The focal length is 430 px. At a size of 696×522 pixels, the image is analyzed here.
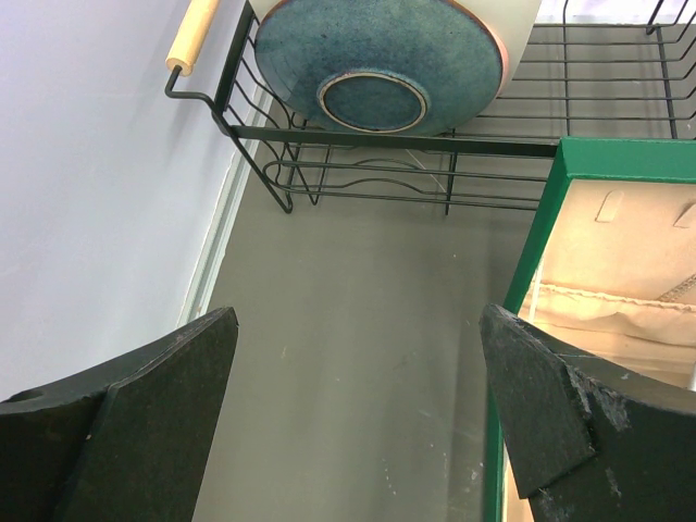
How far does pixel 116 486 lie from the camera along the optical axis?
0.078m

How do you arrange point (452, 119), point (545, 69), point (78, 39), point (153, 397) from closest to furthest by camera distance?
point (153, 397) → point (78, 39) → point (452, 119) → point (545, 69)

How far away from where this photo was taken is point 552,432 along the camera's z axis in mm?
94

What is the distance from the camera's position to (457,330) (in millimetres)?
391

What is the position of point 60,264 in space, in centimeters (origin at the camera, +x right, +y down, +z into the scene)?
(-22.4, 0.2, 32.2)

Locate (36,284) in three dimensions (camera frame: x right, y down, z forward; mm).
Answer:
(-230, 16, 304)

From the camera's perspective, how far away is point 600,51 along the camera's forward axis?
1.607 ft

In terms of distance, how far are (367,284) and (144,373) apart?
33.9cm

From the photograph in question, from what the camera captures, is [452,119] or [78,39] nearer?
[78,39]

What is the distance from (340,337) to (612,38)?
471mm

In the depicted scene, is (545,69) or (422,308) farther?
(545,69)

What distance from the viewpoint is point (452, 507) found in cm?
33.8

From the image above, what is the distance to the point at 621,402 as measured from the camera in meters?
0.070

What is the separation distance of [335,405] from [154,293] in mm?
217

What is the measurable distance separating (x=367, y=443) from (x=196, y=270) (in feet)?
0.855

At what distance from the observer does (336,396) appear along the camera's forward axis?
0.385 m

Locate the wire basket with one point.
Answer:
(359, 136)

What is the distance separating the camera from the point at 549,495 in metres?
0.096
